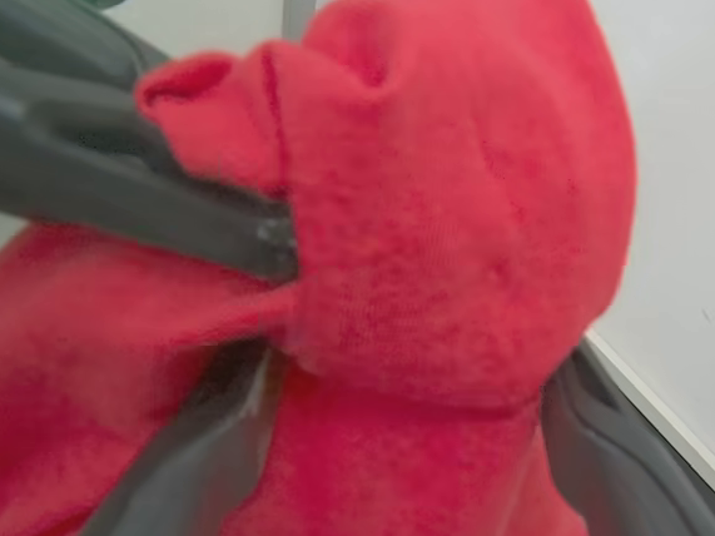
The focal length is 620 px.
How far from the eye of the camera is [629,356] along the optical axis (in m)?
0.733

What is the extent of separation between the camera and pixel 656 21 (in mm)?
608

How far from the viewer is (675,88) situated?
1.977ft

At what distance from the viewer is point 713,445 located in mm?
642

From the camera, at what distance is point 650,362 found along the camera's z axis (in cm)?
70.6

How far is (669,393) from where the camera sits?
0.686m

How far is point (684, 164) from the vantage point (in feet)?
1.994
